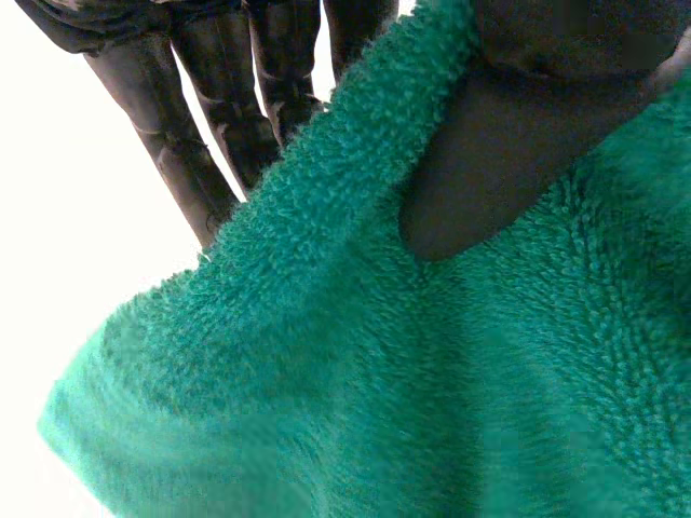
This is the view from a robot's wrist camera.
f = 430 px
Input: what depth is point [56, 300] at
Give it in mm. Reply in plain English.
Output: The camera is 525 mm from point [56, 300].
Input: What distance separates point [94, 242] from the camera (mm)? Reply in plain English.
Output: Approximately 537 mm.
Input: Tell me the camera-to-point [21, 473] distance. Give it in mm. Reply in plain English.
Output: 468 mm or so.
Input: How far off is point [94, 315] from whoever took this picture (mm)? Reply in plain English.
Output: 537 mm, roughly.
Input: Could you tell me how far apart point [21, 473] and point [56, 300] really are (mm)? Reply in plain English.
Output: About 196 mm.
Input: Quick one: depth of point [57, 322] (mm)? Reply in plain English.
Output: Point [57, 322] sits about 526 mm away.
